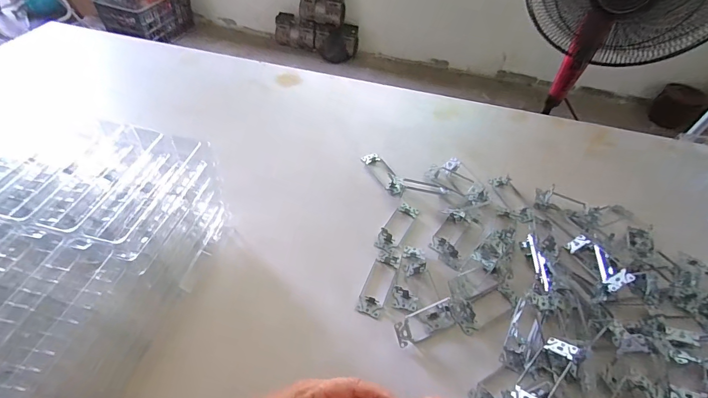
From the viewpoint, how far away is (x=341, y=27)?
7.885ft

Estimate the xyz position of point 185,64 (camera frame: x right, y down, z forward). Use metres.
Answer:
(-0.395, -0.314, 0.862)

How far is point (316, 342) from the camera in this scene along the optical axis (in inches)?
18.71

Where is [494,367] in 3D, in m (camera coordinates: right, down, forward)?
(0.179, 0.216, 0.469)

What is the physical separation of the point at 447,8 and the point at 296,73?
194.2cm

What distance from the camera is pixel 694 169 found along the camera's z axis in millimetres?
720

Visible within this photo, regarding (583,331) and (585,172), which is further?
(585,172)

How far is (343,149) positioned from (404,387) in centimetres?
44.5

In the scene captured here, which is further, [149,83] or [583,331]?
[149,83]

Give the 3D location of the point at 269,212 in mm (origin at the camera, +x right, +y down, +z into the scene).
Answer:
(-143, 23, 614)

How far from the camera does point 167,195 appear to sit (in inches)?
17.15

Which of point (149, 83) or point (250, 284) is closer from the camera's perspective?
point (250, 284)

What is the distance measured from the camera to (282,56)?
2595 millimetres

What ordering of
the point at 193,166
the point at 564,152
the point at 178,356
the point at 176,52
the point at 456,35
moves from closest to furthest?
the point at 178,356 < the point at 193,166 < the point at 564,152 < the point at 176,52 < the point at 456,35

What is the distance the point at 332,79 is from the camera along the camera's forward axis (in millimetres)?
921

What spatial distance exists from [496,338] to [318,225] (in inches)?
12.17

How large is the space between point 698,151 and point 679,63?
6.189 ft

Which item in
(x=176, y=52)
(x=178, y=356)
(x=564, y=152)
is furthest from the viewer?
(x=176, y=52)

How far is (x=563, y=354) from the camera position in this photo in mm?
455

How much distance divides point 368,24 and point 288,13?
56.7 cm

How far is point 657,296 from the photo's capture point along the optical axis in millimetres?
566

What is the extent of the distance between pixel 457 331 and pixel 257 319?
269 millimetres

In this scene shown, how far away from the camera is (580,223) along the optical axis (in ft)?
2.087
